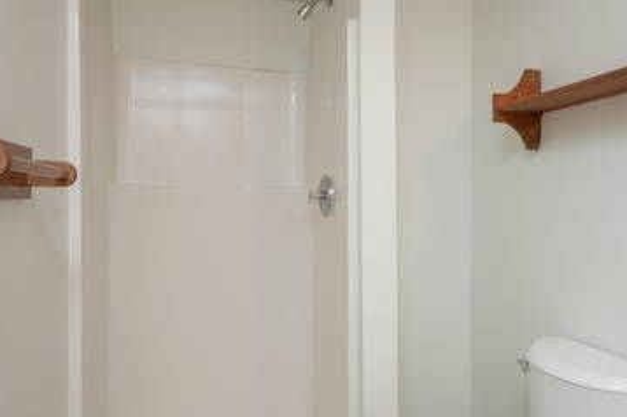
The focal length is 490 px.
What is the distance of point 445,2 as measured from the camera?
211cm

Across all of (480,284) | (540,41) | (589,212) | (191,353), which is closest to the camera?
(589,212)

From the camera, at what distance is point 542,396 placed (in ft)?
4.26

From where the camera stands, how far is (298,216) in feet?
8.19

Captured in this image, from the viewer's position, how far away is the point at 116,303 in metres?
2.36

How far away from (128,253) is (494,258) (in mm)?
1618

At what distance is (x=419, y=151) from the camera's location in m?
2.07

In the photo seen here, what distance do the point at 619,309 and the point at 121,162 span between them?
2.11 meters

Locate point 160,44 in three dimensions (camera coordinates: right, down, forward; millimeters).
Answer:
(-656, -729, 2407)

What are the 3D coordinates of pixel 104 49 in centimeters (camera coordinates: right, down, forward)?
(-79, -62, 215)

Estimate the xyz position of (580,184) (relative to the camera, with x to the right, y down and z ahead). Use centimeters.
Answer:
(85, -8, 144)

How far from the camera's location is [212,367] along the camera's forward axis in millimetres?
2449

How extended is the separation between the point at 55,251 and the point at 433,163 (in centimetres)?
139

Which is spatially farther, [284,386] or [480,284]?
[284,386]

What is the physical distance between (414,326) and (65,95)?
1.47 meters

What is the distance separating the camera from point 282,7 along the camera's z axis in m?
2.49

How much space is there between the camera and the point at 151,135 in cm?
243

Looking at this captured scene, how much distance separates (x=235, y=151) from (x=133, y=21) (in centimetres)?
69

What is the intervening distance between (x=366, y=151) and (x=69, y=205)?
0.91 m

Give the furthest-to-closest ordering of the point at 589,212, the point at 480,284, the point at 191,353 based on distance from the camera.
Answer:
the point at 191,353, the point at 480,284, the point at 589,212

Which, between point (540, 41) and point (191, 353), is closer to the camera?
point (540, 41)

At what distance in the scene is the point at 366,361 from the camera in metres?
1.70
